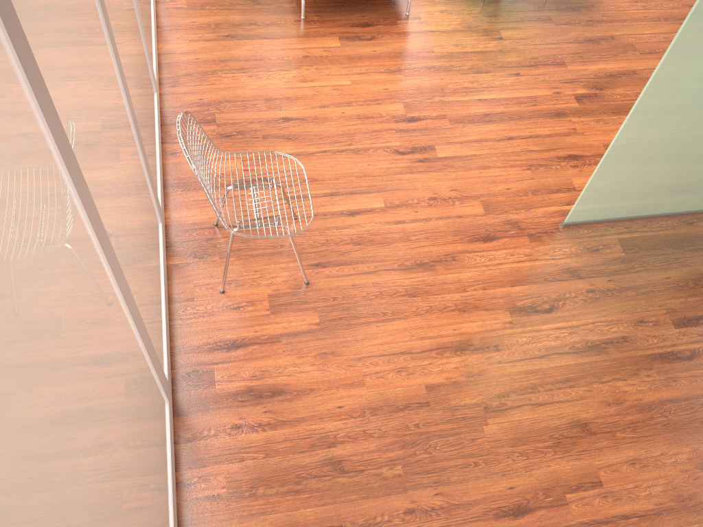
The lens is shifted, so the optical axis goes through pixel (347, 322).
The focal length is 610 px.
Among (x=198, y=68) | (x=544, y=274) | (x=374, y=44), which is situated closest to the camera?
(x=544, y=274)

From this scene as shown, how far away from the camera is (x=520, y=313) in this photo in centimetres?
322

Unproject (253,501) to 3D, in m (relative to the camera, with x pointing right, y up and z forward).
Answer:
(-0.40, -0.78, 2.62)

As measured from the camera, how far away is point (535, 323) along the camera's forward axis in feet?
10.5

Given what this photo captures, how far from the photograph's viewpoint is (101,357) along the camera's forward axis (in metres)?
1.62

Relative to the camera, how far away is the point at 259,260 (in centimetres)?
326

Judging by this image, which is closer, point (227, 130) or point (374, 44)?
point (227, 130)

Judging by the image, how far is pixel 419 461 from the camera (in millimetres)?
2768

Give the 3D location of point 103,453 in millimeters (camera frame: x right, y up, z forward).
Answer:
(-610, -330, 1517)

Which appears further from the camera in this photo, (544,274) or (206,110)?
(206,110)

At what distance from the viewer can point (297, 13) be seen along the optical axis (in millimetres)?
4393

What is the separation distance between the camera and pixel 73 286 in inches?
56.2

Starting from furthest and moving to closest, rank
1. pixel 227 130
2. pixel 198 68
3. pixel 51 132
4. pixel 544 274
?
pixel 198 68, pixel 227 130, pixel 544 274, pixel 51 132

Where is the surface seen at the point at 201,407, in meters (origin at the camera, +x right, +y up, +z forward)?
(-0.68, -0.40, 2.81)

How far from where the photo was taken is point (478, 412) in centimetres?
292

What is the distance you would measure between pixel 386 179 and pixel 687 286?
1818 mm

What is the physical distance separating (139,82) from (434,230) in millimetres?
1730

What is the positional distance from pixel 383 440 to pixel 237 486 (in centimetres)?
69

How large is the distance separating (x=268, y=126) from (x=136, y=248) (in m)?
1.74

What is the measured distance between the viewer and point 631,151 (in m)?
3.09

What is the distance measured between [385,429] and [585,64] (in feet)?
10.5

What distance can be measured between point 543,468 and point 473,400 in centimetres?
44

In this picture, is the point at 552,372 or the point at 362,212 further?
the point at 362,212
